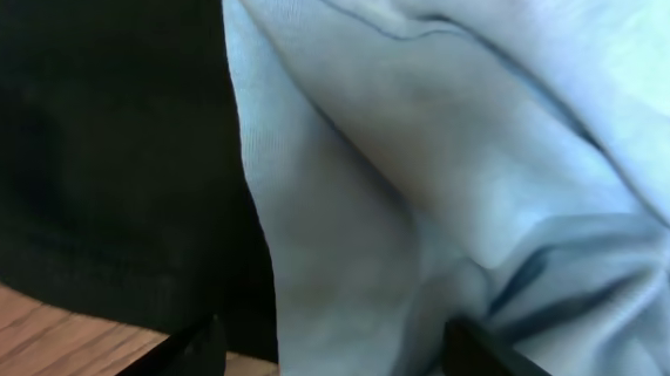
- Range to the blue cloth at (454,161)? A rough figure will do.
- about 4 inches
- How far away does the spot at pixel (566,316) sit from the point where this was shot? A rough figure will do.
- about 4 inches
- Report the depth value at the spot at pixel (218,98). A rough figure will do.
- about 4 inches
- Checking: how far is the spot at pixel (366,269) from my camera right now? A rough figure will do.
- about 4 inches
- Find the distance between the spot at pixel (358,125) and the camera. A rough figure will do.
- about 4 inches
- Guess how far the spot at pixel (142,166) is from the lens. A rough figure will do.
- about 4 inches
- Find the distance between the spot at pixel (69,144) and the camera. A rough figure will do.
- about 4 inches
